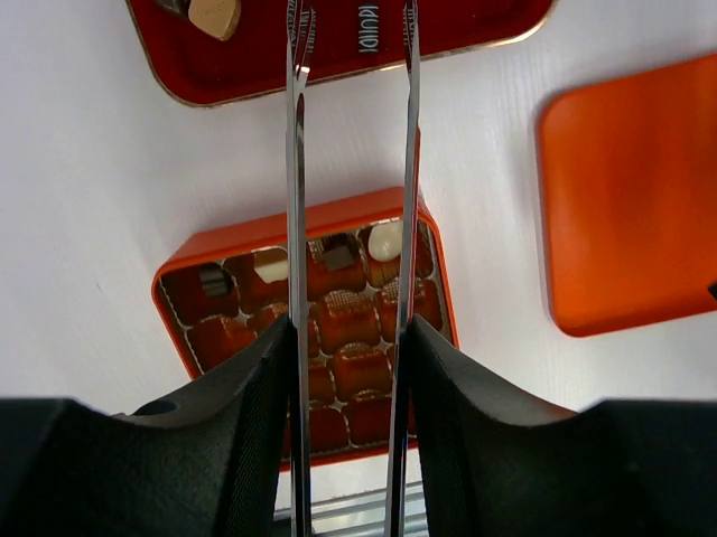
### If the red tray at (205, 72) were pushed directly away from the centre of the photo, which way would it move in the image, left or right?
left

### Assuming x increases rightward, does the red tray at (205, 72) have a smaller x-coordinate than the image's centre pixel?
yes

